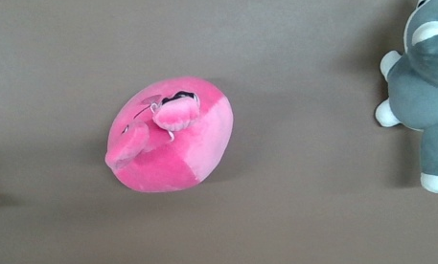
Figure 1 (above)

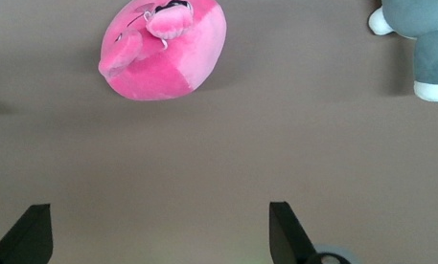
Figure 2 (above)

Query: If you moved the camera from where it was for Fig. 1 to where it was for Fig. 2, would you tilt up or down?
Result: Down
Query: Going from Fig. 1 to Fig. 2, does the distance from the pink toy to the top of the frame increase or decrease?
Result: Decrease
